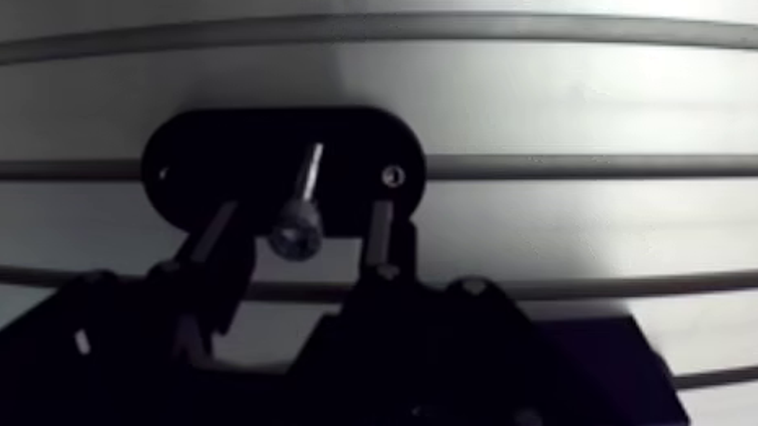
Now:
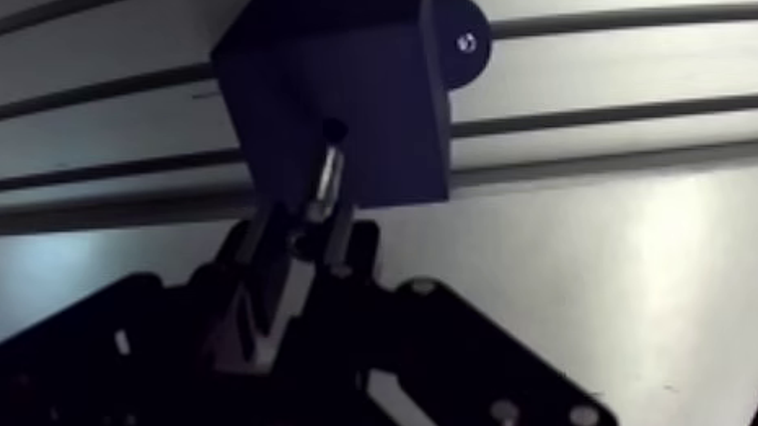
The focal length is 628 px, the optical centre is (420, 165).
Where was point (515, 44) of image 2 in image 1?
[685, 396]
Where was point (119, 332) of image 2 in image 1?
on the gripper
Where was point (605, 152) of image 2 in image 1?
out of view
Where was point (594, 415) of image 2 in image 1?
on the gripper
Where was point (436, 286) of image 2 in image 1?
on the gripper
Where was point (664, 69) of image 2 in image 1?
out of view
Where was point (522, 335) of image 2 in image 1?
out of view
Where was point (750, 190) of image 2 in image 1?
out of view
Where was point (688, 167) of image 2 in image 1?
out of view
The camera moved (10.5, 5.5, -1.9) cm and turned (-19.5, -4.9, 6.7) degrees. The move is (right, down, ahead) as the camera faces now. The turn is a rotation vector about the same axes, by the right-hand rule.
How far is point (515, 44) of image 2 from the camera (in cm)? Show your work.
Same point in image 1: (685, 396)
Lens distortion: too large to triangulate
Depth by eye ~ 27.6 cm
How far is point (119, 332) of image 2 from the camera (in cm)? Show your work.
Same point in image 1: it moves with the camera, so can't triangulate
Depth by eye ~ 11.6 cm
